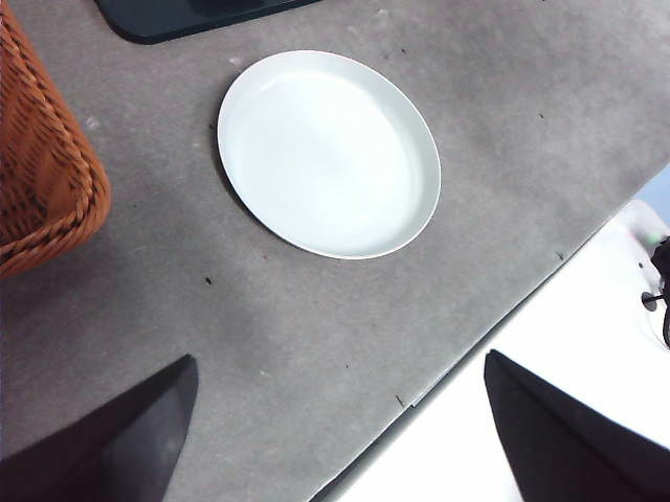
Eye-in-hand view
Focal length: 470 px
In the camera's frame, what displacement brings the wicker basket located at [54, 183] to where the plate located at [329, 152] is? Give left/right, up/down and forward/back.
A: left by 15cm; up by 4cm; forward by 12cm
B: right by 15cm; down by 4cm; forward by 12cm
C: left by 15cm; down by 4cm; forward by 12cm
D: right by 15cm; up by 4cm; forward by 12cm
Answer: D
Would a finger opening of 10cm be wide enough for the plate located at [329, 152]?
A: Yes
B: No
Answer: B
